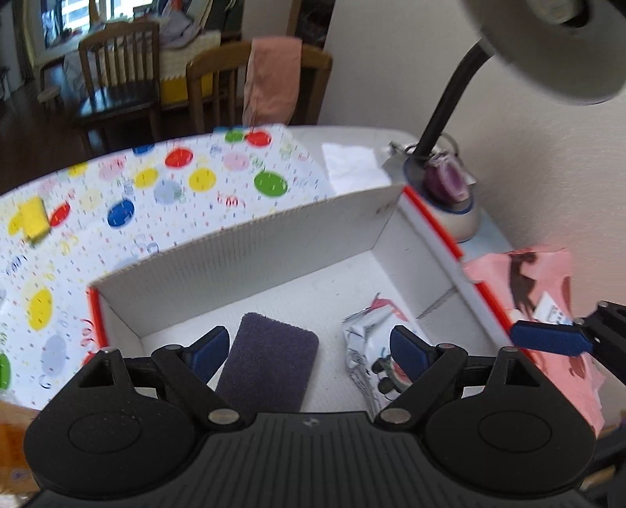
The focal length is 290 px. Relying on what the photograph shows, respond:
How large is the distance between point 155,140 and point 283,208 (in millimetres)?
1163

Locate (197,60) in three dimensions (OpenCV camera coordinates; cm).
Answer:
(-28.6, -51.0, 58.2)

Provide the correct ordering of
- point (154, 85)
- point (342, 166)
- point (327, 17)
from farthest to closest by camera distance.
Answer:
point (327, 17) → point (154, 85) → point (342, 166)

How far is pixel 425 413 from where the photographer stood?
0.181 ft

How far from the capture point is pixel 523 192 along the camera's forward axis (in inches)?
15.82

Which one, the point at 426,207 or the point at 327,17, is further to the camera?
the point at 327,17

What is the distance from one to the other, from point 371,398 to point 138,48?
5.576ft

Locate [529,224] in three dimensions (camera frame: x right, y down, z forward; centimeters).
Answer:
(38.8, -6.1, 40.7)

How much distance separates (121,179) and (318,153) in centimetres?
29.3

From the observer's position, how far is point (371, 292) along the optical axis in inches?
12.16

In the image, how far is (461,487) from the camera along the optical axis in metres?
0.034

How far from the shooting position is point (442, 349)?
0.099 meters

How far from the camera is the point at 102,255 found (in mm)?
271

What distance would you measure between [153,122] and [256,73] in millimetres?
662

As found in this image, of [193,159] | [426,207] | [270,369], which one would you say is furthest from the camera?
[193,159]

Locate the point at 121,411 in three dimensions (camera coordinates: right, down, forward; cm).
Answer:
(-4.4, 3.6, 5.1)

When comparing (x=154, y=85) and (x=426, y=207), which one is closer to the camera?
(x=426, y=207)

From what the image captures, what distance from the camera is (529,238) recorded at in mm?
414

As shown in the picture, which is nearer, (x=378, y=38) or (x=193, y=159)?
(x=193, y=159)

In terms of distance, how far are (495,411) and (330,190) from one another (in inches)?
14.01

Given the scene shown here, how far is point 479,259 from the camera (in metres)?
0.334

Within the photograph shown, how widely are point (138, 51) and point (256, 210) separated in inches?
57.33

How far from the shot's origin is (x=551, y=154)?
0.328m
